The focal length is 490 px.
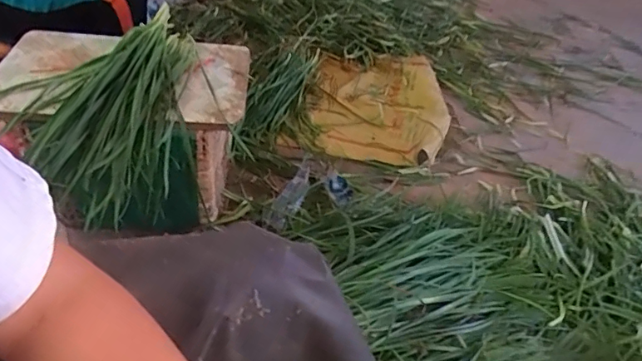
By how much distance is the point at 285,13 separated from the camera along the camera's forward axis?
171.0 centimetres

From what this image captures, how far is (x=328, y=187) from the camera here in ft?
3.840

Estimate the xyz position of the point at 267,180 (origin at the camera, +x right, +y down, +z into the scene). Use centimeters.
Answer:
(-13.3, 0.1, 121.0)

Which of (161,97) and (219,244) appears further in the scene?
(161,97)

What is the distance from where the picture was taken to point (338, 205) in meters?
1.163

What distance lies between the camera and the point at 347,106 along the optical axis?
4.844 ft

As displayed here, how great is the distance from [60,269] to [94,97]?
62.7cm

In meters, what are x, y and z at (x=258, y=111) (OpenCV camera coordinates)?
(-0.172, -0.190, 1.341)

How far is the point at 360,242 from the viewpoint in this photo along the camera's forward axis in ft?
3.296

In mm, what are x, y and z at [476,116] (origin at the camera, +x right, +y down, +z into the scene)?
(502, -209, 1583)

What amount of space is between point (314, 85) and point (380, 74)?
23.3 cm

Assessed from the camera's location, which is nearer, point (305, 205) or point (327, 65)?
point (305, 205)

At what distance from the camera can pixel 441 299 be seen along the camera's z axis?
879 millimetres

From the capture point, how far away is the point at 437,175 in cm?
130.1

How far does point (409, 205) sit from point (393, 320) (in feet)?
1.330

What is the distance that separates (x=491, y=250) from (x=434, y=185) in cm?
27.1

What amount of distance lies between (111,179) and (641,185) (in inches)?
54.38

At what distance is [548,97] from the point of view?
168.6 centimetres

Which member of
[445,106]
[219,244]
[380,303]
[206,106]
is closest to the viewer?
[219,244]

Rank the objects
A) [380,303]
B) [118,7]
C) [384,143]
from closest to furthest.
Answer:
[380,303], [118,7], [384,143]

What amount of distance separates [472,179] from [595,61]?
40.11 inches

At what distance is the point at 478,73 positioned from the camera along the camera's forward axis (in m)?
1.804

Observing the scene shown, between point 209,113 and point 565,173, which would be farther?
point 565,173
